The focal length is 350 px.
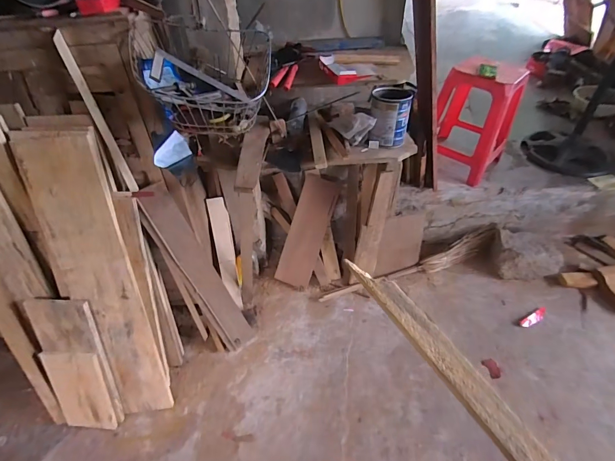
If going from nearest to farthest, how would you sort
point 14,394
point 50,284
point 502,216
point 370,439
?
1. point 50,284
2. point 370,439
3. point 14,394
4. point 502,216

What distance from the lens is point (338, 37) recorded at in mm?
1243

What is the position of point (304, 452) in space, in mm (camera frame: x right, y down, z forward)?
(-10, 772, 1206)

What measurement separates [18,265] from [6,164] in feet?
1.046

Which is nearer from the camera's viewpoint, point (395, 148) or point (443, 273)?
point (395, 148)

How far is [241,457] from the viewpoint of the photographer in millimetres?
1198

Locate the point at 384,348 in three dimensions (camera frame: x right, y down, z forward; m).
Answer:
(0.328, 0.503, 1.474)

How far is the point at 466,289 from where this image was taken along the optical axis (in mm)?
1752

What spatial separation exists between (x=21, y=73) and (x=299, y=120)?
2.655ft

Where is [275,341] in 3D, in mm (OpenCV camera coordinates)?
(-140, 485, 1509)

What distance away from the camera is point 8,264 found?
106.4 cm

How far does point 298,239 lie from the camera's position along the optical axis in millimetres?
1670

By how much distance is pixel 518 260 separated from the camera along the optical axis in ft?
5.565

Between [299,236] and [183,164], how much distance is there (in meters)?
0.808

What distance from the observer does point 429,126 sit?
4.616 ft

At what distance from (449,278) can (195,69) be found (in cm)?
151.1

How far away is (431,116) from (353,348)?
1012 millimetres

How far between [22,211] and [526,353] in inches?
76.36

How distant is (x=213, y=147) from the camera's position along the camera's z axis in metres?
1.301

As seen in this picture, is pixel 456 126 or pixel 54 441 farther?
pixel 456 126

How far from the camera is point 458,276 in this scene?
5.857 feet

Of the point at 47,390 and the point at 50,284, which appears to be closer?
the point at 50,284

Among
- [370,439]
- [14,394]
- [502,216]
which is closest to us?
[370,439]
